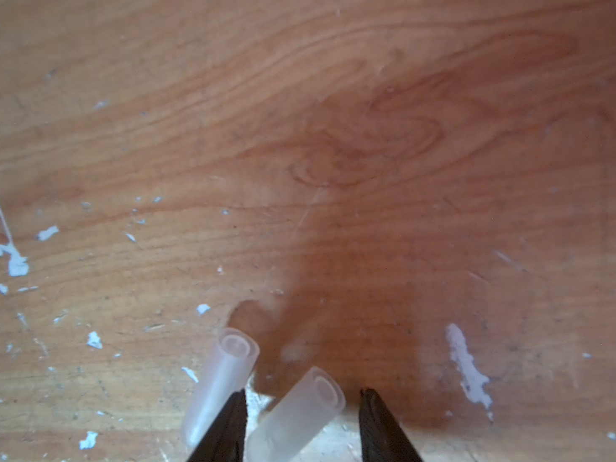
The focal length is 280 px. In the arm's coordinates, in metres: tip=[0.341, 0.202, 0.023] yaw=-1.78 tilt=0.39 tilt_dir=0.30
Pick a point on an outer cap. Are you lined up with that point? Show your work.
Outer cap: at (220, 383)
Spot straight below the gripper: (300, 405)
Gap right in the image ~ -0.027 m
Gap up in the image ~ 0.006 m
Image right, in the arm's axes = (cos(yaw), sin(yaw)) = (cos(-1.78), sin(-1.78)) = (-0.208, -0.978)
Image up, in the arm's axes = (-sin(yaw), cos(yaw)) = (0.978, -0.208)
Move = gap right * image right + gap up * image up = -0.027 * (-0.208, -0.978) + 0.006 * (0.978, -0.208) = (0.011, 0.025) m
Target = tip + move = (0.341, 0.202) + (0.011, 0.025) = (0.352, 0.227) m
Distance to move = sqrt(0.011**2 + 0.025**2) = 0.027 m
Lined up (within 0.02 m)? 0.027 >= 0.02, so no
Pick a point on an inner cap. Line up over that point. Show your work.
Inner cap: at (294, 429)
Spot straight below the gripper: (300, 405)
Gap right in the image ~ -0.001 m
Gap up in the image ~ -0.007 m
Image right, in the arm's axes = (cos(yaw), sin(yaw)) = (cos(-1.78), sin(-1.78)) = (-0.208, -0.978)
Image up, in the arm's axes = (-sin(yaw), cos(yaw)) = (0.978, -0.208)
Move = gap right * image right + gap up * image up = -0.001 * (-0.208, -0.978) + (-0.007) * (0.978, -0.208) = (-0.007, 0.002) m
Target = tip + move = (0.341, 0.202) + (-0.007, 0.002) = (0.334, 0.204) m
Distance to move = sqrt((-0.007)**2 + 0.002**2) = 0.007 m
Lined up before moving (within 0.02 m)? 0.007 < 0.02, so yes
